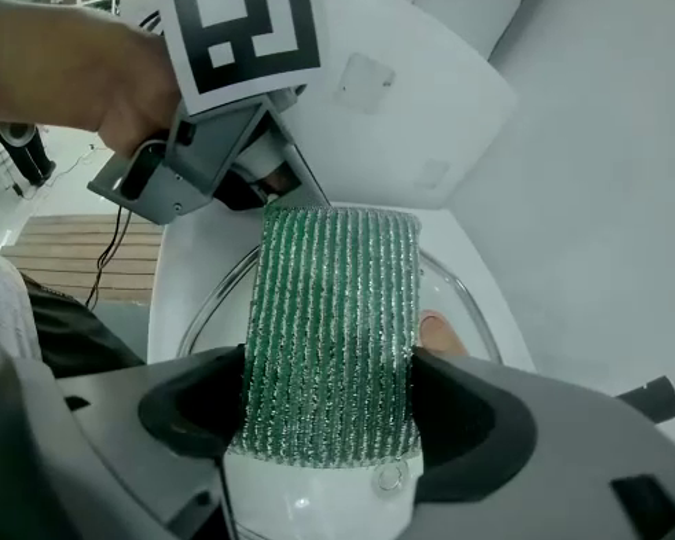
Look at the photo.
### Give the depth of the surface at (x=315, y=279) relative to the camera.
3.3 inches

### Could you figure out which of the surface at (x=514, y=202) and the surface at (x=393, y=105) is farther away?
the surface at (x=514, y=202)

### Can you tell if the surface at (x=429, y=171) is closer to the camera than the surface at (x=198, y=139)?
no

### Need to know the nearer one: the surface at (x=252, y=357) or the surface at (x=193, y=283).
the surface at (x=252, y=357)

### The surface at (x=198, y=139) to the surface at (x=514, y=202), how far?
15.6 inches

